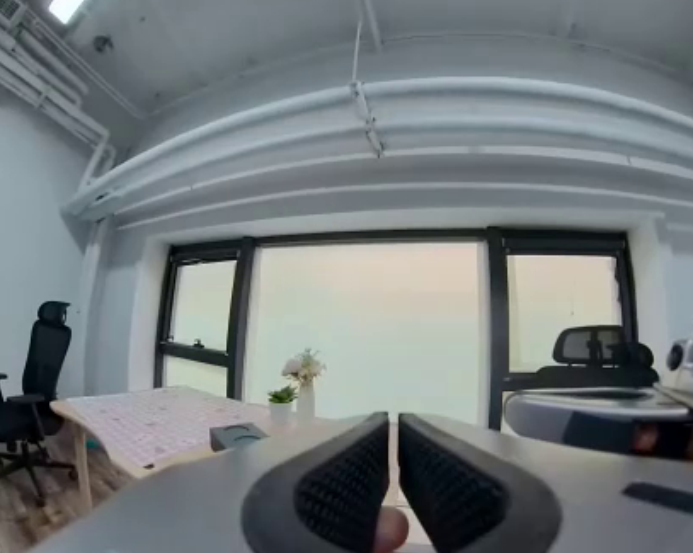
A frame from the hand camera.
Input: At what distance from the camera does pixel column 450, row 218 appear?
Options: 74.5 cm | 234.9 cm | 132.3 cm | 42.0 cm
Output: 132.3 cm
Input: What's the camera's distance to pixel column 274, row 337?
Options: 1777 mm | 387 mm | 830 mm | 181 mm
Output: 1777 mm
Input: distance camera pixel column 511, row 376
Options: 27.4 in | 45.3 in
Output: 45.3 in
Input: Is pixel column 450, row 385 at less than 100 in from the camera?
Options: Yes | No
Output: Yes
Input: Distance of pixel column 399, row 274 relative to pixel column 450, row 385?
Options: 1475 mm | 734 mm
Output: 734 mm
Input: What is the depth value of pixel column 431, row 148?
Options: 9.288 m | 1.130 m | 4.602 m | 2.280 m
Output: 1.130 m
